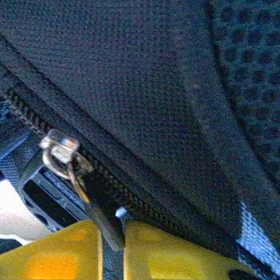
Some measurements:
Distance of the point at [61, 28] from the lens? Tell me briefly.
Estimated at 2.7 inches.
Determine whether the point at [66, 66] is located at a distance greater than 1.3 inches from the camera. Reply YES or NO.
YES
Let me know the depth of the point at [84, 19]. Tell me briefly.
Approximately 2.7 inches.
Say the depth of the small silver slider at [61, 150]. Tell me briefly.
The small silver slider at [61, 150] sits about 3.1 inches away.
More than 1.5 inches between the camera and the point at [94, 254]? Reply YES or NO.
YES
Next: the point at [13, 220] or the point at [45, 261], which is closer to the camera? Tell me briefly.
I'd say the point at [45, 261].
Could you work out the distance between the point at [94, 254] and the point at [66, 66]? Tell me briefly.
1.7 inches
